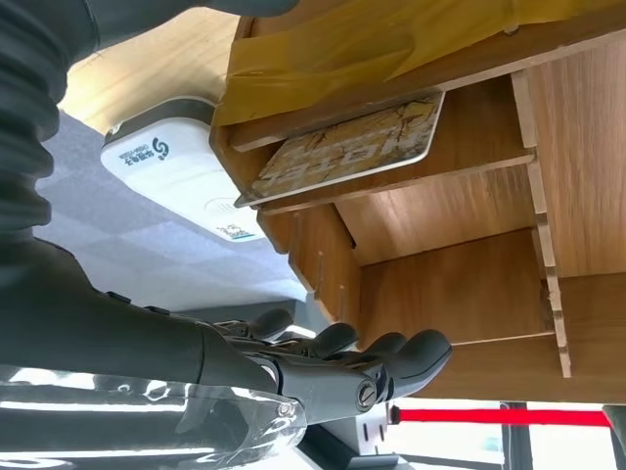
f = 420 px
Q1. the depth at the point at (x=349, y=80)?
A1. 14.1 centimeters

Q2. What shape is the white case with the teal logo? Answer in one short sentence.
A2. It is a box shape with rounded corners.

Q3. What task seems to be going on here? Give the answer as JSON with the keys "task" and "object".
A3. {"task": "placing a card in a wooden rack or taking it out", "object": "patterned card"}

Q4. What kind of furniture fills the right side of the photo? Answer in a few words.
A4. A wooden unit with compartments

Q5. Can you tell me whether the point at (x=613, y=171) or the patterned key card at (x=345, y=146) is closer to the camera?
A5. the patterned key card at (x=345, y=146)

Q6. How far is the point at (x=477, y=55) from where the picture was taken?
A6. 11.9 centimeters

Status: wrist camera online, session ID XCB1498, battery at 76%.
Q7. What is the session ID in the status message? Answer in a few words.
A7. XCB1498

Q8. In this picture, how far from the camera is the point at (x=318, y=95)?
A8. 14.6 centimeters

